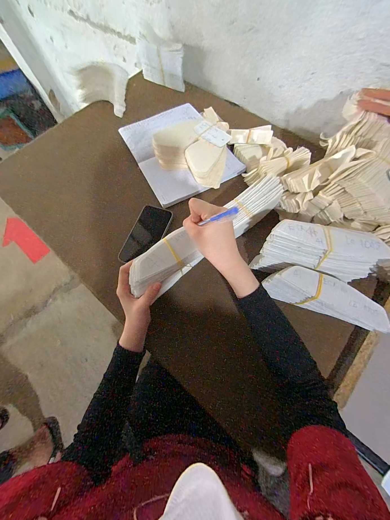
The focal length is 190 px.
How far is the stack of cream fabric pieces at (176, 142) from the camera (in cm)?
52.1
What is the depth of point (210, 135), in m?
0.51
